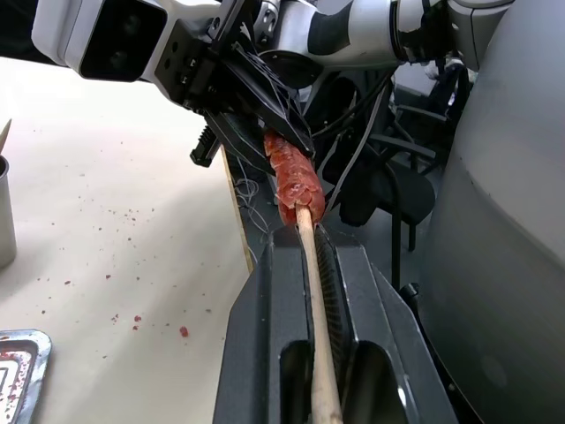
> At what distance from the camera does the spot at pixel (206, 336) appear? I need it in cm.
The depth is 27.8cm.
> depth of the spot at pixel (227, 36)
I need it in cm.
About 17.8cm.
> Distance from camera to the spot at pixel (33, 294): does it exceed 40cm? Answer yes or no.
no
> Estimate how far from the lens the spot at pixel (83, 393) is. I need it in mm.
Estimated at 219mm.
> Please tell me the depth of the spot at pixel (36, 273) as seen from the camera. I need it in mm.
That's 278mm.
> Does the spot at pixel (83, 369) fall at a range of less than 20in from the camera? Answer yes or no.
yes
